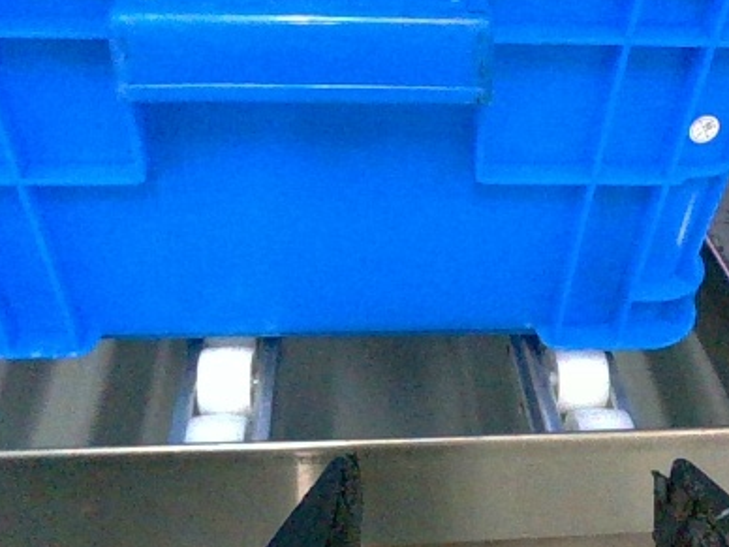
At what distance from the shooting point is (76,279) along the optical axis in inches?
10.99

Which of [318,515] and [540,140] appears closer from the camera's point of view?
[318,515]

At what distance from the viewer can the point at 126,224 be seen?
262 mm

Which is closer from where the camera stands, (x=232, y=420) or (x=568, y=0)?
(x=568, y=0)

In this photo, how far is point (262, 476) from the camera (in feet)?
0.830

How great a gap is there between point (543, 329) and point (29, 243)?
196 millimetres

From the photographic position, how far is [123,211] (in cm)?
25.8

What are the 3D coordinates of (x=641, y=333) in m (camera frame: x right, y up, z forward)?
(0.113, -0.025, 0.300)

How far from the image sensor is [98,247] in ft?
0.883

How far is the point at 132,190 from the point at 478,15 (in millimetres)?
125

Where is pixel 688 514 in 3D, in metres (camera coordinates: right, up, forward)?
(0.039, -0.029, 0.087)

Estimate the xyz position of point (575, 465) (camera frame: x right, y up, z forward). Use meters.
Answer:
(0.074, -0.067, 0.258)

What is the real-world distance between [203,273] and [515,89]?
129 mm

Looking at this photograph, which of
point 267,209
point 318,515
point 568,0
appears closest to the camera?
point 318,515

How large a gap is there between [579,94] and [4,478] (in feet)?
0.732

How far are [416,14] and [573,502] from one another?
17.8 cm

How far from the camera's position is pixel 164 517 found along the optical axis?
264mm

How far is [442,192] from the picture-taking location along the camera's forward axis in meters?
0.253

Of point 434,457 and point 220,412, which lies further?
point 220,412

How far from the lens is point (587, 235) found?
10.60 inches

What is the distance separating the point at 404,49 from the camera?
0.205m

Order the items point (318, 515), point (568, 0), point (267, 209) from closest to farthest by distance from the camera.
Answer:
point (318, 515), point (568, 0), point (267, 209)

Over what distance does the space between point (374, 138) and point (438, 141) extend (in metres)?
0.020
